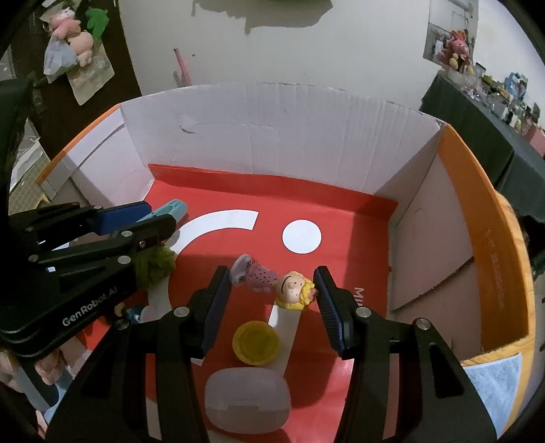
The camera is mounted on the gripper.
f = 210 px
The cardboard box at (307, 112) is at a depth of 111 millimetres.
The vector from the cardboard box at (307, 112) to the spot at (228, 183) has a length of 90 millimetres.
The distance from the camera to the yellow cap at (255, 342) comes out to 115 millimetres.
